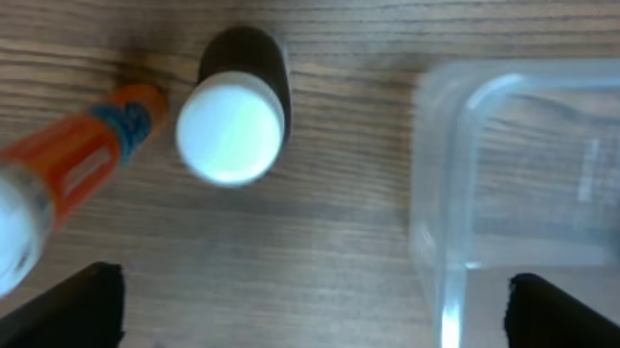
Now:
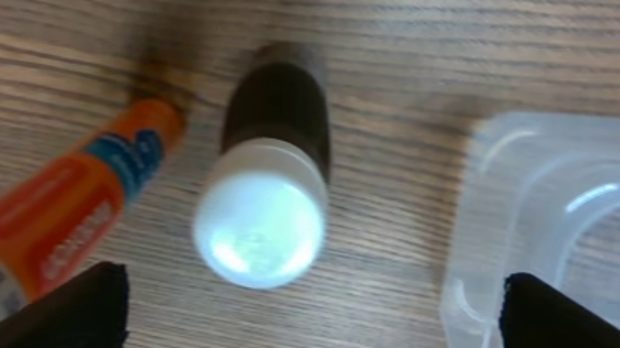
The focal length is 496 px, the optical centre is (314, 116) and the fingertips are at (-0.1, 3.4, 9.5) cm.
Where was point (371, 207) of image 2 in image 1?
[339, 162]
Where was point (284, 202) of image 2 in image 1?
[249, 111]
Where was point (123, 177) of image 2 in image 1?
[118, 134]
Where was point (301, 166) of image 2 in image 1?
[262, 88]
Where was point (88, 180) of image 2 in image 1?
[89, 131]
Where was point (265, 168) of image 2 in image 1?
[231, 84]
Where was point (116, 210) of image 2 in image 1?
[114, 156]
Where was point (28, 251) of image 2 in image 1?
[49, 169]
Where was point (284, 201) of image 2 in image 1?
[249, 109]
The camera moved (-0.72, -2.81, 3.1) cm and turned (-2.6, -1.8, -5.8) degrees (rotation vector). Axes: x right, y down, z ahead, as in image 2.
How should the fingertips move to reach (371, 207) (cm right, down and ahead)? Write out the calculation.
In image 1: (339, 162)
Lens distortion: small
Without the rotation = (339, 162) rotated by (2.6, 1.8, 5.8) degrees = (351, 143)
Parallax in y = 143 - 207 = -64 px
Pixels from centre = 143 - 116 = 27 px
Depth = (focal length * move down - pixels from centre * move ahead) / parallax = (496 * (-2.81) - 27 * 3.1) / (-64) = (-1393.76 - 83.7) / (-64) = -1477.46 / (-64) = 23.1 cm
Right of the camera = (x - centre x) * depth / focal length = (371 - 314) * 23.1 / 496 = 2.7 cm
Down from the camera = (y - centre y) * depth / focal length = (207 - 116) * 23.1 / 496 = 4.2 cm
From the fingertips = (right, down, depth) - fingertips = (2.7, 4.2, 23.1) - (-0.1, 3.4, 9.5) = (2.8, 0.8, 13.6) cm
If I closed now, would that point be between the fingertips? no
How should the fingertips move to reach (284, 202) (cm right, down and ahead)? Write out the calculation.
In image 1: (249, 111)
Lens distortion: small
Without the rotation = (249, 111) rotated by (2.6, 1.8, 5.8) degrees = (267, 83)
Parallax in y = 83 - 202 = -119 px
Pixels from centre = 83 - 116 = -33 px
Depth = (focal length * move down - pixels from centre * move ahead) / parallax = (496 * (-2.81) - (-33) * 3.1) / (-119) = (-1393.76 - (-102.3)) / (-119) = -1291.46 / (-119) = 10.9 cm
Right of the camera = (x - centre x) * depth / focal length = (284 - 314) * 10.9 / 496 = -0.7 cm
Down from the camera = (y - centre y) * depth / focal length = (202 - 116) * 10.9 / 496 = 1.9 cm
From the fingertips = (right, down, depth) - fingertips = (-0.7, 1.9, 10.9) - (-0.1, 3.4, 9.5) = (-0.6, -1.5, 1.4) cm
If I closed now, would that point be between the fingertips? no
